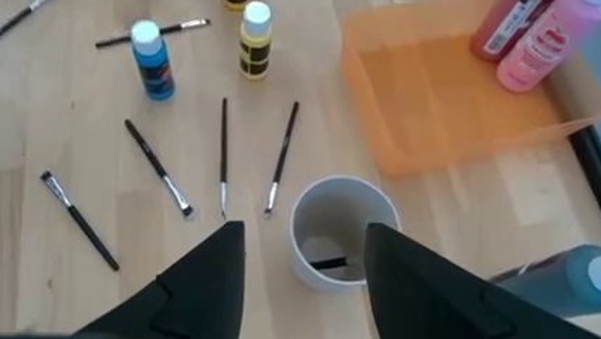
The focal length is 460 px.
- pixel (38, 285) z distance from camera: 42.3 cm.
- pixel (518, 292) depth from viewpoint: 41.5 cm.
- pixel (14, 267) farther than pixel (571, 288) by: 7.1 cm.
- pixel (410, 271) distance from lens: 8.1 cm.
- real distance pixel (14, 267) to pixel (410, 271): 46.1 cm.
- sensor-to-pixel (170, 165) distance: 48.8 cm.
- spatial distance pixel (518, 292) to pixel (571, 288): 6.4 cm.
